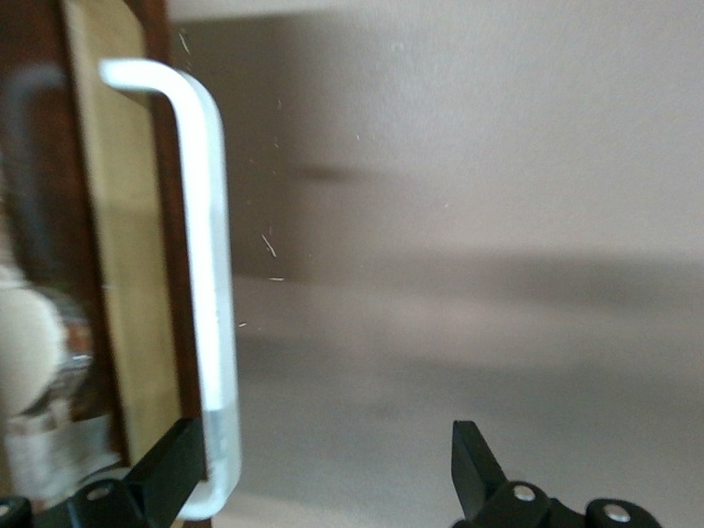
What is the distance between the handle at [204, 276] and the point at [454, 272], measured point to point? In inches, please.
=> Roughly 6.9in
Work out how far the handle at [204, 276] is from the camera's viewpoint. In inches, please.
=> Roughly 5.7in
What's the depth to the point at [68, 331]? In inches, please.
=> Roughly 5.5in
